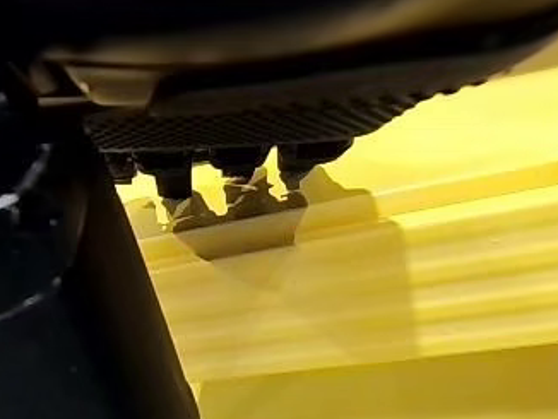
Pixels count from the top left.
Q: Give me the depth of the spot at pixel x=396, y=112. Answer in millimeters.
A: 77 millimetres.
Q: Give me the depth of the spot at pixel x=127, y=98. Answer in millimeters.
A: 62 millimetres.
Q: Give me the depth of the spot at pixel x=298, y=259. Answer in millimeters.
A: 135 millimetres.
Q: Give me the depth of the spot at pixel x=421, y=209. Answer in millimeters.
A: 138 millimetres.
